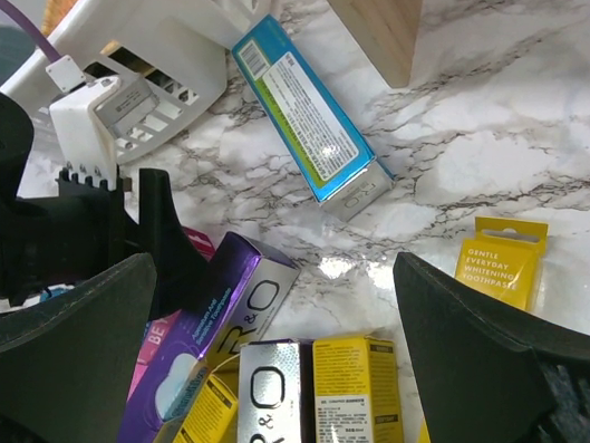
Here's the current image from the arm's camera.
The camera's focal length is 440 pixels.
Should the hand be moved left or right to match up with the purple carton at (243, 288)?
It's left for the purple carton at (243, 288).
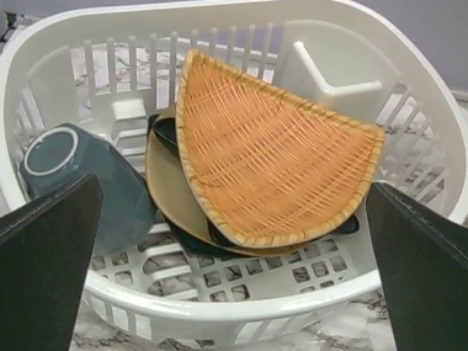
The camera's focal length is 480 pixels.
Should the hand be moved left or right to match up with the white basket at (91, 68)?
It's left for the white basket at (91, 68).
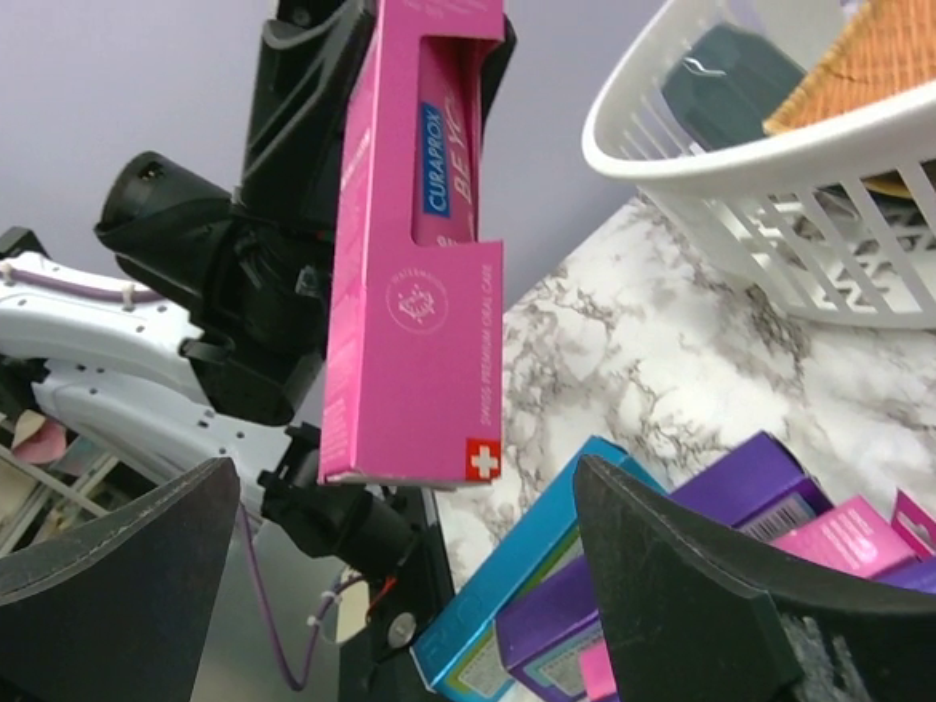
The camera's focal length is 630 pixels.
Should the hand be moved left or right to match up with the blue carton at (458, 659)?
It's right for the blue carton at (458, 659).
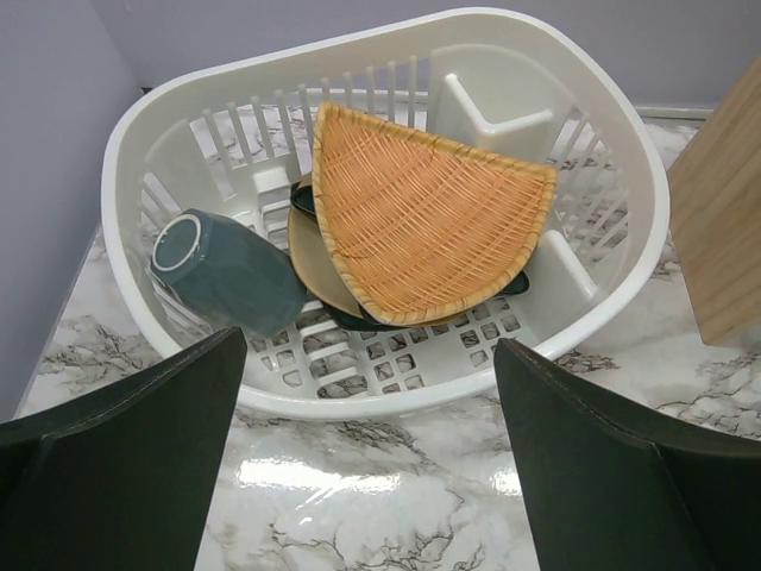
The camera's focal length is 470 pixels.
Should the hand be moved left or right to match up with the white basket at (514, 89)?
It's right for the white basket at (514, 89).
